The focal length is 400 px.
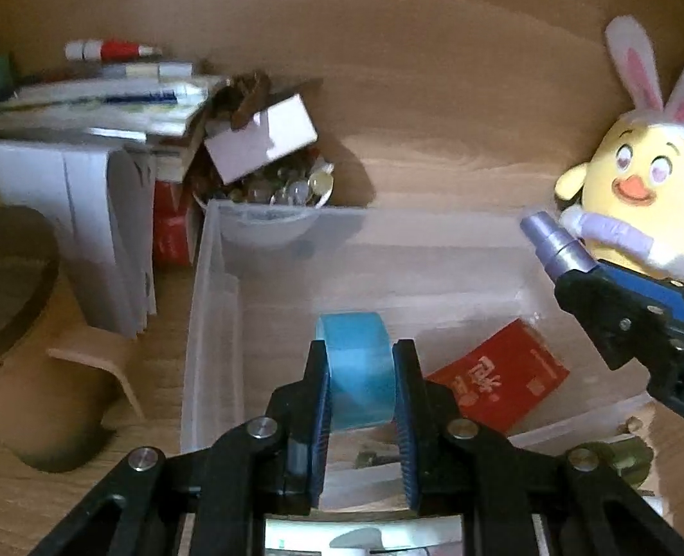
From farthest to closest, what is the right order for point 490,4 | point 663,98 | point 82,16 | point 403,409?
1. point 663,98
2. point 490,4
3. point 82,16
4. point 403,409

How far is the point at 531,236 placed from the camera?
0.174m

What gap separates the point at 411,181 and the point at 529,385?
9.13 inches

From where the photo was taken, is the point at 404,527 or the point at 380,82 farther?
the point at 380,82

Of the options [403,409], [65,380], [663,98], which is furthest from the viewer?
[663,98]

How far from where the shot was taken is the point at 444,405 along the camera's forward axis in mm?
89

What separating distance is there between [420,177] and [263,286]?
7.89 inches

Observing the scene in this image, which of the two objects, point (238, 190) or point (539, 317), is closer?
point (238, 190)

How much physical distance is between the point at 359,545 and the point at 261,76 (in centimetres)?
28.5

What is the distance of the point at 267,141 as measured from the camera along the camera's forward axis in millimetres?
250

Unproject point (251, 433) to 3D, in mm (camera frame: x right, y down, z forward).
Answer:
(-20, 34, 79)

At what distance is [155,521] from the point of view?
0.058 m

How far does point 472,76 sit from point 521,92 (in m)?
0.058

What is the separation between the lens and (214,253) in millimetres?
206

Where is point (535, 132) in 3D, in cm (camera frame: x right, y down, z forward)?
(20.2, -15.1, 35.9)

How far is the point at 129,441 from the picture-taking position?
0.185 meters

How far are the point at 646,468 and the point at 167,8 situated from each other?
1.494 feet

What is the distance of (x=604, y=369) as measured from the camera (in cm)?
26.6

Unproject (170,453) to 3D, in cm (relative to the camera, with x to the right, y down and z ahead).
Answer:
(-9.5, 9.7, 18.7)

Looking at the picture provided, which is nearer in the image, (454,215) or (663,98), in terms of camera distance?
(454,215)

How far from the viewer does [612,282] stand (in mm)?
136

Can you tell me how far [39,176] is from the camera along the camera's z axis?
0.478ft

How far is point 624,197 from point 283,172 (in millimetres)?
315
